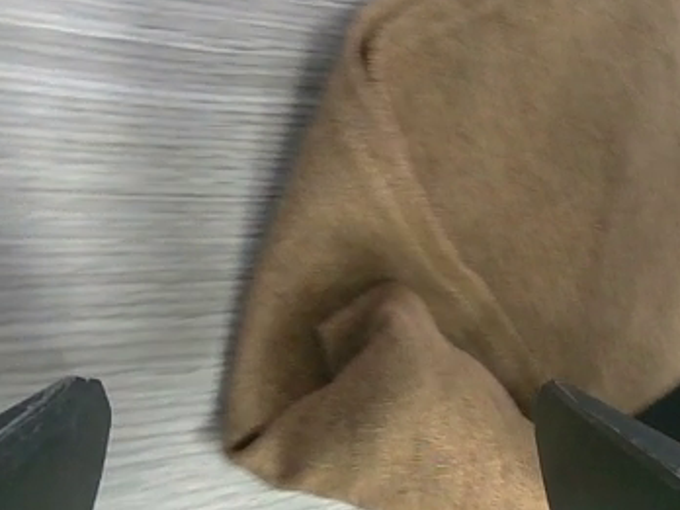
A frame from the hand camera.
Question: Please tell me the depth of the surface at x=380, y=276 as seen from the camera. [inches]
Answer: about 8.0in

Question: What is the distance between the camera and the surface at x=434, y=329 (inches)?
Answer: about 7.8in

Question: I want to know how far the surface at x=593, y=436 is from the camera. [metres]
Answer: about 0.118m

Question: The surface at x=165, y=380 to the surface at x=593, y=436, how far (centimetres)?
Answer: about 10.0cm

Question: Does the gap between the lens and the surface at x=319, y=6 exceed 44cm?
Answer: no

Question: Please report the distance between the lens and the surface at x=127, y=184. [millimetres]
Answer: about 168mm

